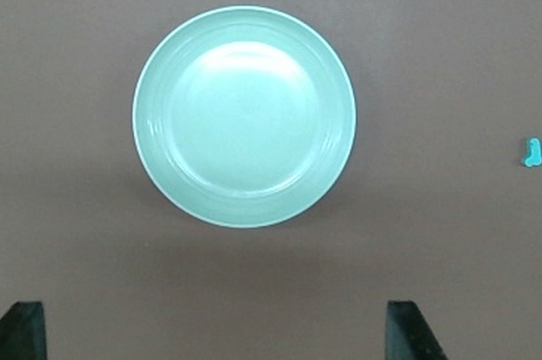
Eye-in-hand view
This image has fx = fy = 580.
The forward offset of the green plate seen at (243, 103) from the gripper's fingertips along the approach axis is 36.9 centimeters.
